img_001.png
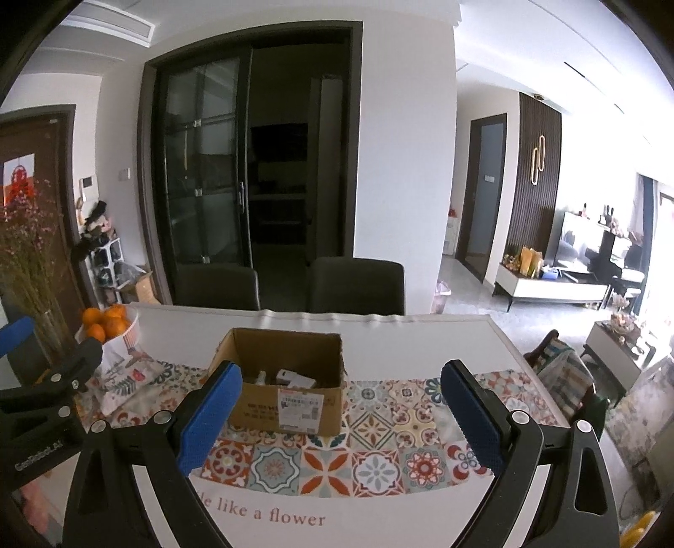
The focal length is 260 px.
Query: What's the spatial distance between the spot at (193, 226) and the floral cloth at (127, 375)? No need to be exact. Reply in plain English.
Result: Roughly 151 centimetres.
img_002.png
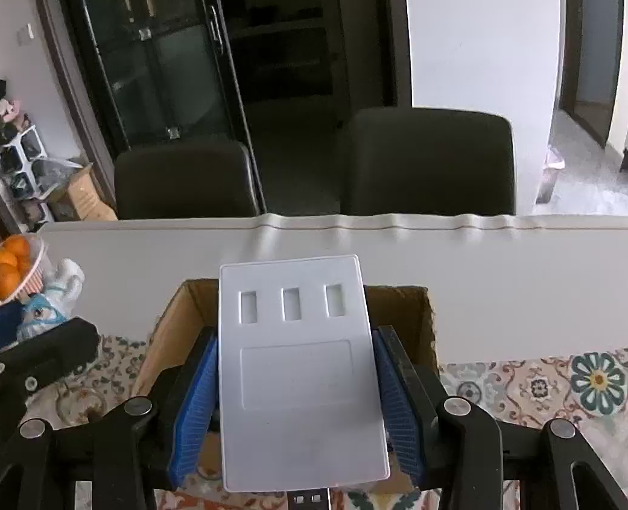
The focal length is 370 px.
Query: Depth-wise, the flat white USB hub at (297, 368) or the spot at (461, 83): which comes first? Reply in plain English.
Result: the flat white USB hub at (297, 368)
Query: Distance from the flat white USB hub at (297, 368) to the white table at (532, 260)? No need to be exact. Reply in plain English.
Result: About 55 centimetres apart.
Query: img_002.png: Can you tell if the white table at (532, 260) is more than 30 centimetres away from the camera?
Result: yes
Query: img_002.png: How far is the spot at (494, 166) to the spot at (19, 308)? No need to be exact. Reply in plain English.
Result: Roughly 81 centimetres.
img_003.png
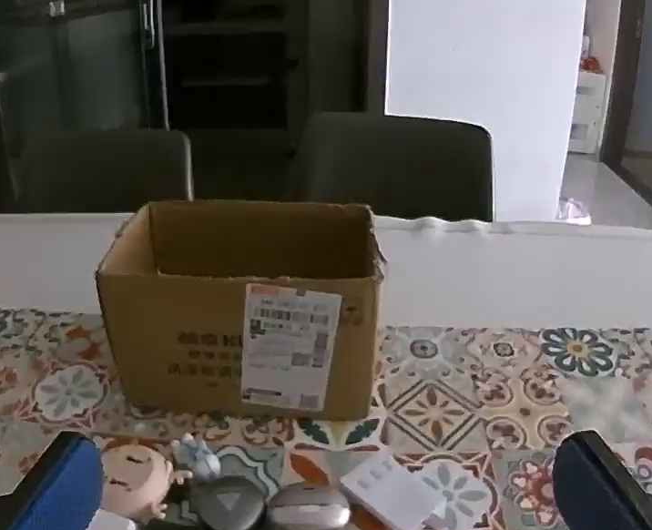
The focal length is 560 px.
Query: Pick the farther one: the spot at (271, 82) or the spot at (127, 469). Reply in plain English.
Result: I'd go with the spot at (271, 82).
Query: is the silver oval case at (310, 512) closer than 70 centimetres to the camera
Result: yes
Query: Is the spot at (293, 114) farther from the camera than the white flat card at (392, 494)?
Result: yes
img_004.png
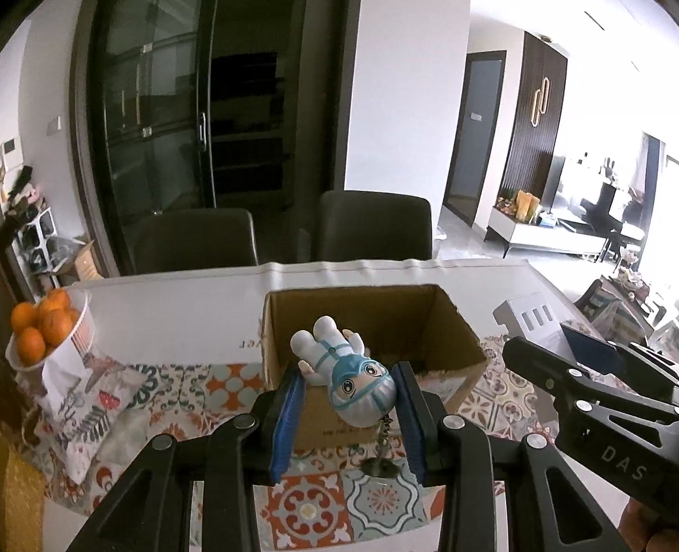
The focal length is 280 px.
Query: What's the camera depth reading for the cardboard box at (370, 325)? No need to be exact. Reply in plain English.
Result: That's 41 centimetres.
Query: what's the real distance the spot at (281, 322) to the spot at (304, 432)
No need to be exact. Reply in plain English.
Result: It comes to 15 centimetres.
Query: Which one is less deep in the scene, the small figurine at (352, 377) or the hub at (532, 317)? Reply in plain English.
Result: Looks like the small figurine.
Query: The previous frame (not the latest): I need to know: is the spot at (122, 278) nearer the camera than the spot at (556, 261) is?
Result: yes
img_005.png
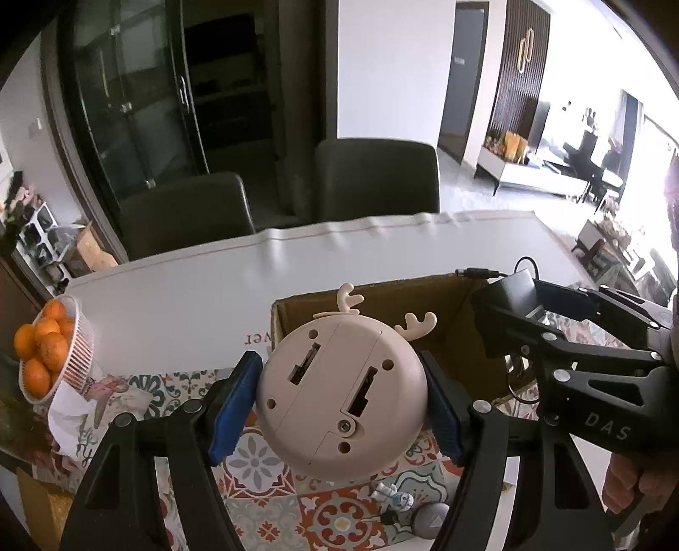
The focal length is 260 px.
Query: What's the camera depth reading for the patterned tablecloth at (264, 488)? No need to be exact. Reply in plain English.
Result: Roughly 25 centimetres from the viewpoint.
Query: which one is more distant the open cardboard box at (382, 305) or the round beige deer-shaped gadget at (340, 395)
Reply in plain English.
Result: It's the open cardboard box.
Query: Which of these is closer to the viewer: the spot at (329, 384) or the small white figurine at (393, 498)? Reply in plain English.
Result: That would be the spot at (329, 384).
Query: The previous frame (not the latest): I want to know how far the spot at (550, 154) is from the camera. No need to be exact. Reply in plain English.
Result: The depth is 222 centimetres.
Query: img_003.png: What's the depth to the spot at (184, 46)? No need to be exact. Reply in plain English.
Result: I'd say 305 centimetres.
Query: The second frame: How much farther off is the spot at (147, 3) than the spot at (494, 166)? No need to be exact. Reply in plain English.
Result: The spot at (147, 3) is 50 centimetres farther back.
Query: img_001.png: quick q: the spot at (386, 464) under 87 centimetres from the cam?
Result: yes
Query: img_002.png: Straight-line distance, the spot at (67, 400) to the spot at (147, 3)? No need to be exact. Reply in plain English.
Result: They're about 156 centimetres apart.
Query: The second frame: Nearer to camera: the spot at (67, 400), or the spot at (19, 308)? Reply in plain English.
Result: That would be the spot at (19, 308).
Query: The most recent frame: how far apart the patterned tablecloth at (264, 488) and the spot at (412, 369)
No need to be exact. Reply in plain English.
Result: Approximately 30 centimetres.
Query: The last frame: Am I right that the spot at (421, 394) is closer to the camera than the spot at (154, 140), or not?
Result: yes
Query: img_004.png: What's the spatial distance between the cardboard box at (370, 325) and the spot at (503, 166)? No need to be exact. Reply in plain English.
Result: roughly 275 centimetres
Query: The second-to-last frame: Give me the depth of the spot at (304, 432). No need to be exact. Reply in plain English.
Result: 28 centimetres, roughly.
